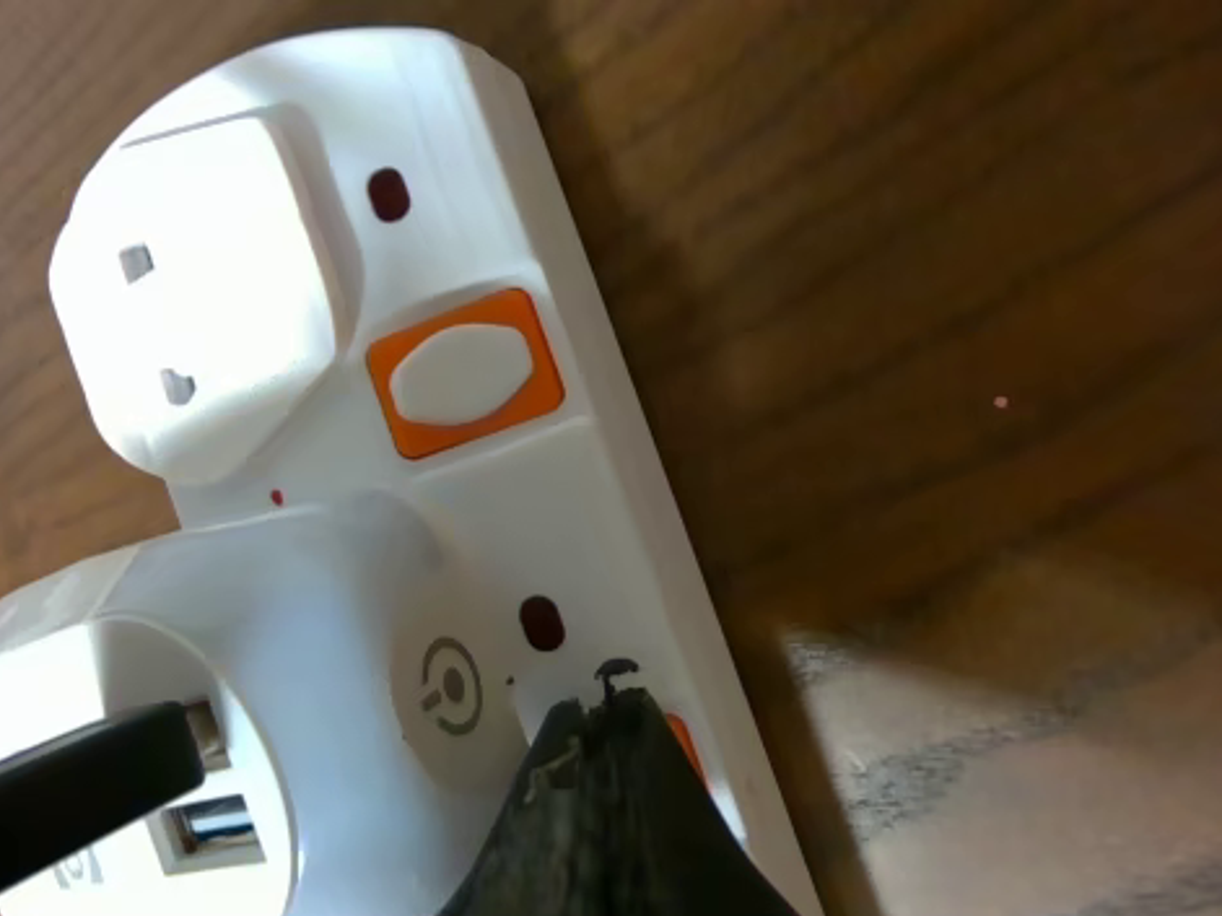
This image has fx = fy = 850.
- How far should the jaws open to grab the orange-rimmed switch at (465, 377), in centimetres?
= 2.2
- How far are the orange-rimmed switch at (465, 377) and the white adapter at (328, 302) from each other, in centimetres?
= 1.9
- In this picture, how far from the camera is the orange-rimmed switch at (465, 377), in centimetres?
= 10.4
